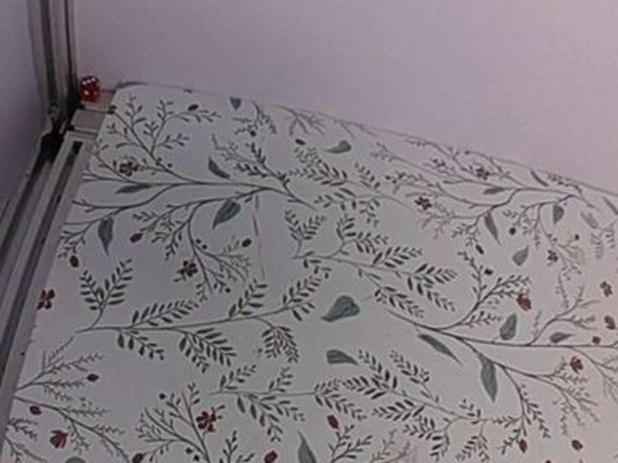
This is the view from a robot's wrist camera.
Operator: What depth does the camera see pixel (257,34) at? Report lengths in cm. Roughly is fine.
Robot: 45 cm.
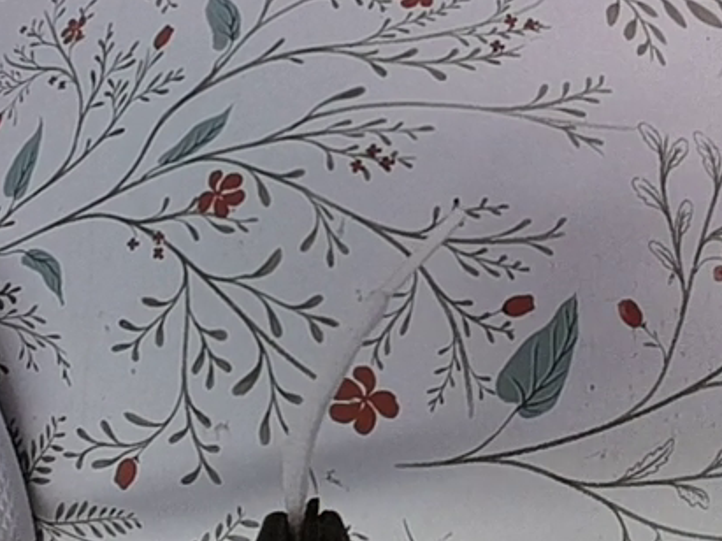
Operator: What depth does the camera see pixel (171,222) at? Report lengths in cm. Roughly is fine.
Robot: 18 cm.
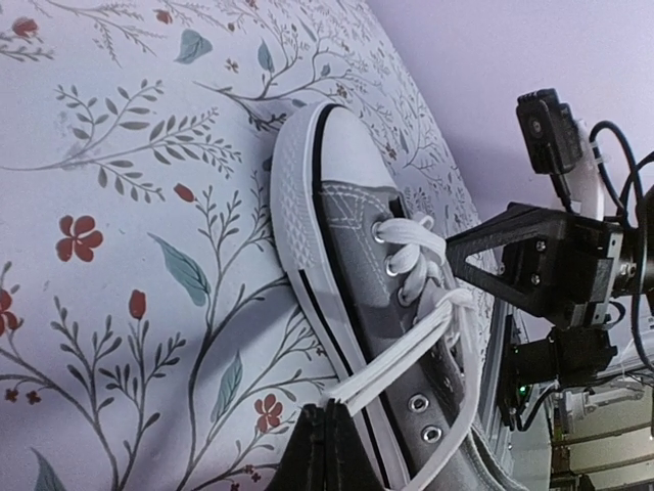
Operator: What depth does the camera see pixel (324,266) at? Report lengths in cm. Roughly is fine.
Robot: 15 cm.
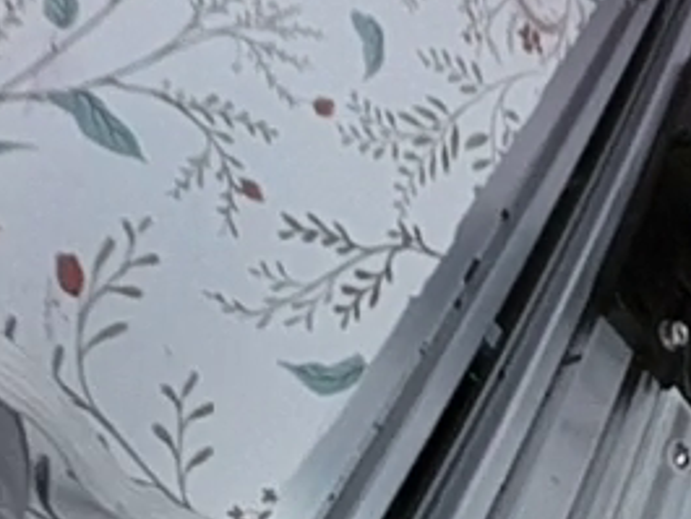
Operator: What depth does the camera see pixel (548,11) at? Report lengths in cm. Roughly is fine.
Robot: 37 cm.
